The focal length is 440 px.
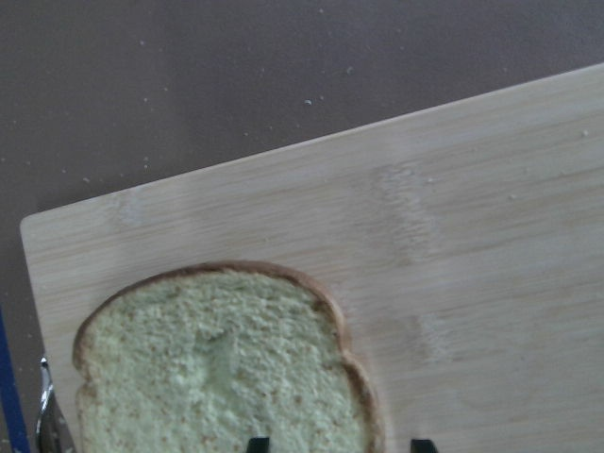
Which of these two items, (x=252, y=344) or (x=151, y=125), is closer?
(x=252, y=344)

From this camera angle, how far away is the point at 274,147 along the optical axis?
18.9 centimetres

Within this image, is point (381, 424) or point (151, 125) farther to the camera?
point (151, 125)

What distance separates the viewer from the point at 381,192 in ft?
0.548

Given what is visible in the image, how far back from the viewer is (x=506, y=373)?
16.0 centimetres

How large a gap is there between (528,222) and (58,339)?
19.8cm

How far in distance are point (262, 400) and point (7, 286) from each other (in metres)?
0.143

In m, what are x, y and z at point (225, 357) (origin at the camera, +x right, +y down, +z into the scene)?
(-0.029, 0.049, 0.161)

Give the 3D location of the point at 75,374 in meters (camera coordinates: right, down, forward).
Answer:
(-0.099, 0.065, 0.190)

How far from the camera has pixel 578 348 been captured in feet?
0.512

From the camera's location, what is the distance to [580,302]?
0.511 feet

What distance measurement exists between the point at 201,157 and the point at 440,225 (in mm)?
106

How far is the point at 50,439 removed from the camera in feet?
0.676

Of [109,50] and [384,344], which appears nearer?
[384,344]

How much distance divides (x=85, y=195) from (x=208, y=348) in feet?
0.325

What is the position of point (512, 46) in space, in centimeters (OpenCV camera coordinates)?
(8.3, -7.1, 17.2)

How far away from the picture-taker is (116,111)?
201 mm

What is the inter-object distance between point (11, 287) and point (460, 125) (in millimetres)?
215

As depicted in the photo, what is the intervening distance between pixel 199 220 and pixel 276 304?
5.0 cm

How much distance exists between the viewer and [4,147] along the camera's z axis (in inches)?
8.27

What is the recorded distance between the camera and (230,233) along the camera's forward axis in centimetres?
17.7
